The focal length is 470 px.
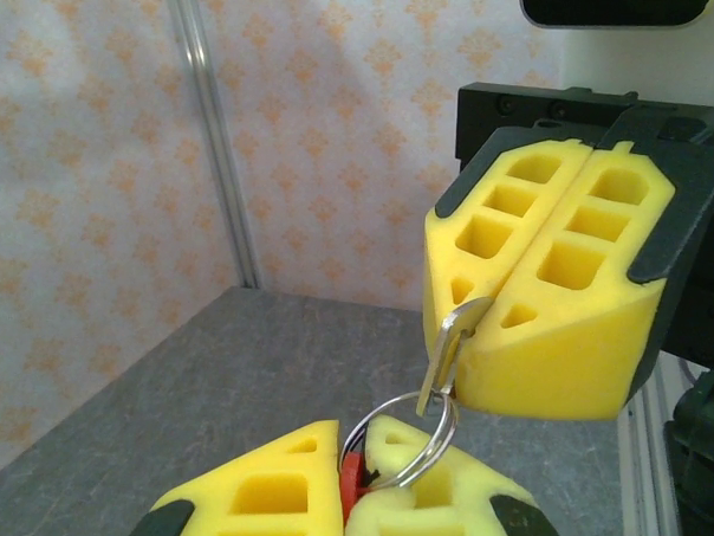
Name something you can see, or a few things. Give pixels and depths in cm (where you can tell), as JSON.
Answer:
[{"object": "keyring", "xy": [351, 489]}, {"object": "key", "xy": [448, 347], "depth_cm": 8.5}]

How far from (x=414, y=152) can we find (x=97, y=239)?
0.508m

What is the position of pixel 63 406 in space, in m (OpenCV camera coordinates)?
(-0.427, 0.201, 0.660)

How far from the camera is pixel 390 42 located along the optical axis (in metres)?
0.685

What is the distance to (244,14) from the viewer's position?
2.476 ft

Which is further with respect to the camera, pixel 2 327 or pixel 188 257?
pixel 188 257

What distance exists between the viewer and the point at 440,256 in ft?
0.329

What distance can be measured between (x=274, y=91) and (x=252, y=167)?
0.154m

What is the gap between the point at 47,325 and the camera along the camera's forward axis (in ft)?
2.080

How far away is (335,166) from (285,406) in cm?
41.4

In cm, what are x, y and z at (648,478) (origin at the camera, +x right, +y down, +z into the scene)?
(29.8, 21.5, 47.5)

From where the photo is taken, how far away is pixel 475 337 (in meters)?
0.085

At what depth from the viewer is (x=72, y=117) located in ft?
2.099

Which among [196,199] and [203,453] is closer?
[203,453]

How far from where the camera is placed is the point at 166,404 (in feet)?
2.164

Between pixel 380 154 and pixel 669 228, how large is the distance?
0.707 m

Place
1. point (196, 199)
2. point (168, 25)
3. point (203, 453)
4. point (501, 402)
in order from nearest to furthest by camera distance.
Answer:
point (501, 402) < point (203, 453) < point (168, 25) < point (196, 199)

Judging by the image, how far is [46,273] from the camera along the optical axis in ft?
2.056
